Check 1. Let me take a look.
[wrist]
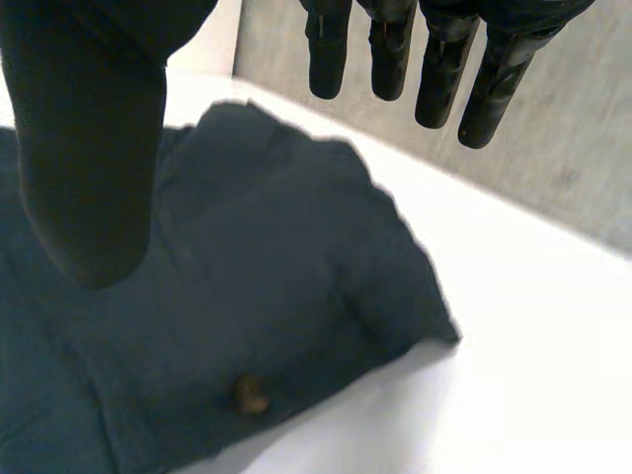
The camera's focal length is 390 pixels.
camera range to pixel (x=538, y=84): 589 millimetres
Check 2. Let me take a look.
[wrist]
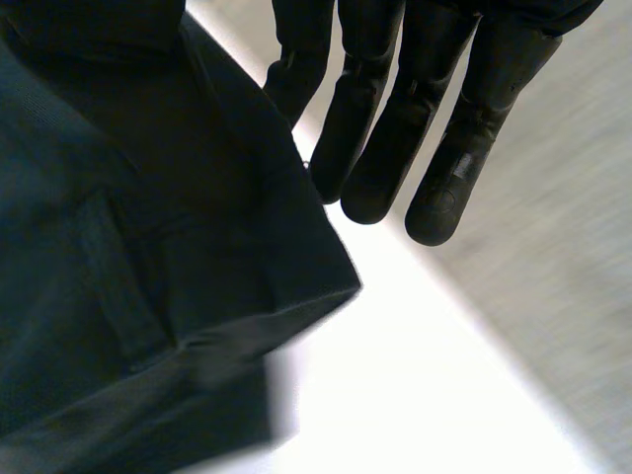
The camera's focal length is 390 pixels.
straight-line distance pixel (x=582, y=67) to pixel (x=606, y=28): 47 millimetres
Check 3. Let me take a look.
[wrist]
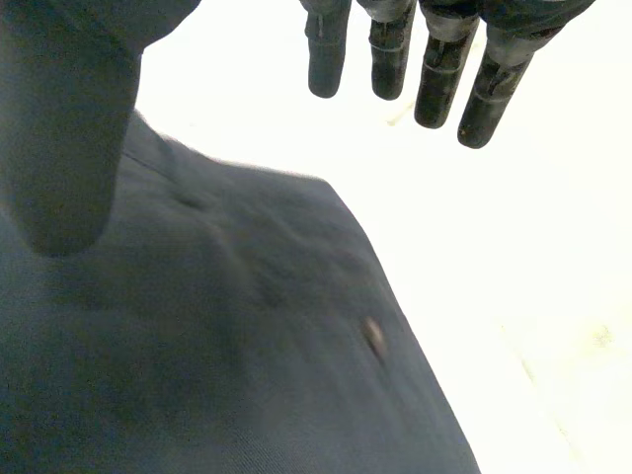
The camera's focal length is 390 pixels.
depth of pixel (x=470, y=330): 526 millimetres
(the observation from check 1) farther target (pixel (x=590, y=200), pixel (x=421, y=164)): Pixel (x=421, y=164)
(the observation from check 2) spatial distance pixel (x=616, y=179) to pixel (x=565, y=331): 207 millimetres
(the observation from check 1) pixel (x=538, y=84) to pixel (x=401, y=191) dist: 265 millimetres
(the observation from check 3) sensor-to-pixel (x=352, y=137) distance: 673 millimetres
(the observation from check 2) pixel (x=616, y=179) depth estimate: 472 millimetres
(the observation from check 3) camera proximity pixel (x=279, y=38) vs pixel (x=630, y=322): Pixel (x=630, y=322)
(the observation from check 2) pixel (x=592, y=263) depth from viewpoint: 494 millimetres
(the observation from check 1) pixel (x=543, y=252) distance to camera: 525 millimetres
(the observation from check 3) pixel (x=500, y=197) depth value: 654 millimetres
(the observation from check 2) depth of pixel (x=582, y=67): 480 millimetres
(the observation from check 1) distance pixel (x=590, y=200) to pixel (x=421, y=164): 270 millimetres
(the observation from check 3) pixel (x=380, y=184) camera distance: 636 millimetres
